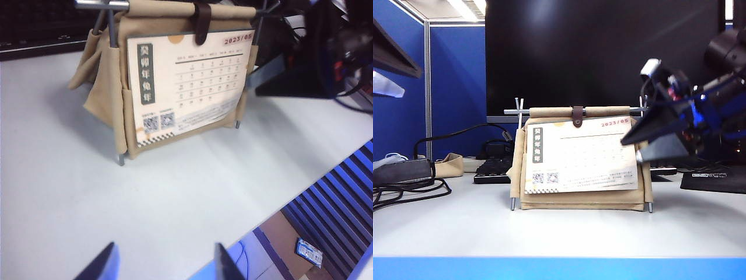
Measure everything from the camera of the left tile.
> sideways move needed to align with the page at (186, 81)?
The left-right offset of the page at (186, 81) with respect to the end effector is 0.2 cm to the right.
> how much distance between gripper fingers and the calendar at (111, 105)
The calendar at (111, 105) sits 18.7 cm from the gripper's fingertips.
